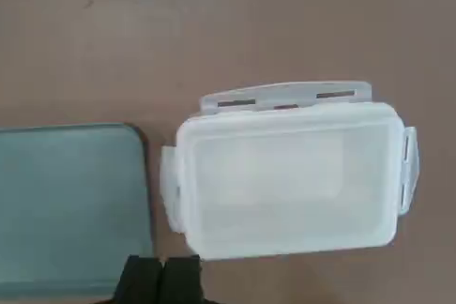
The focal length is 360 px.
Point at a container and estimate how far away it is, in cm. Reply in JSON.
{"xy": [282, 168], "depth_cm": 48.0}
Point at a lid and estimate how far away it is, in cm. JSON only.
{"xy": [30, 212], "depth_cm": 50.0}
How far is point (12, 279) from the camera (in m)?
0.527
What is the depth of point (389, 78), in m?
0.458
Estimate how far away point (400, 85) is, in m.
0.461
